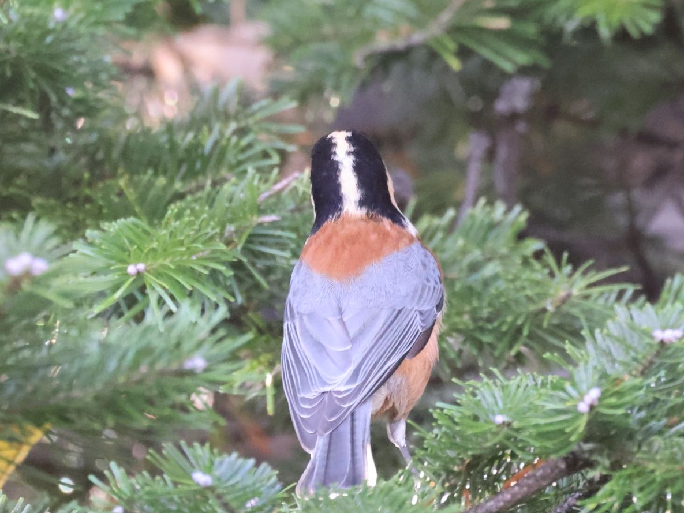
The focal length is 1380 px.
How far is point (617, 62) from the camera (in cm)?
73.9
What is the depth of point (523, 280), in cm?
53.3
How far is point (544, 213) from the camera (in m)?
0.763
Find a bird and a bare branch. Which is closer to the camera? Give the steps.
Bird: at (355, 318), depth ≈ 56.3 cm
Bare branch: at (522, 489), depth ≈ 40.6 cm
Compare the depths: 40.6 < 56.3
Closer to the camera: bare branch
